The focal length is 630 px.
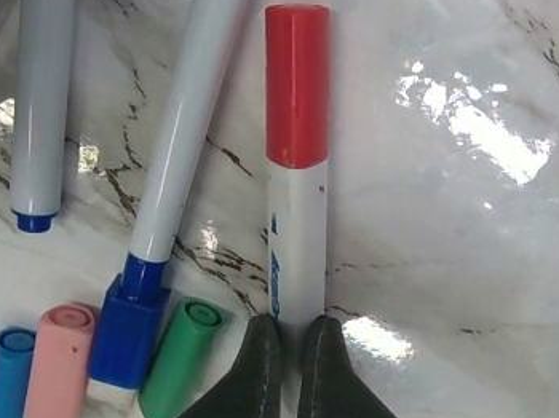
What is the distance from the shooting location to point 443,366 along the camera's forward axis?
154 millimetres

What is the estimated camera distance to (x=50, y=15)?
0.123 meters

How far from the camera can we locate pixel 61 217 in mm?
145

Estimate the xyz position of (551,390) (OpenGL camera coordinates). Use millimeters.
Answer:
(71, -47, -155)

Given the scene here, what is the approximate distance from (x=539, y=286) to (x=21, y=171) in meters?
0.118

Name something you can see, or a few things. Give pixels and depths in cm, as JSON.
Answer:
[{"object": "pen barrel", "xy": [296, 246], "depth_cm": 13.0}]

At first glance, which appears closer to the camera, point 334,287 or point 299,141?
point 299,141

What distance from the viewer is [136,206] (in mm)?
143

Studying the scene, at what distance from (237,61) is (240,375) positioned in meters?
0.064

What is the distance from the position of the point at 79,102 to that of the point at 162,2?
2.7cm

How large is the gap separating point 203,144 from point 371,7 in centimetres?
4.4

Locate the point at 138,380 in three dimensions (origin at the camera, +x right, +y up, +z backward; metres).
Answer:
(-0.033, -0.040, -0.146)

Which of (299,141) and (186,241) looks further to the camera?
(186,241)

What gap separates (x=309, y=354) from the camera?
11.8cm

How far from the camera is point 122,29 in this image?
0.130 m

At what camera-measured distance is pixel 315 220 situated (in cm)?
13.0

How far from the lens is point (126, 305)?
0.140 metres
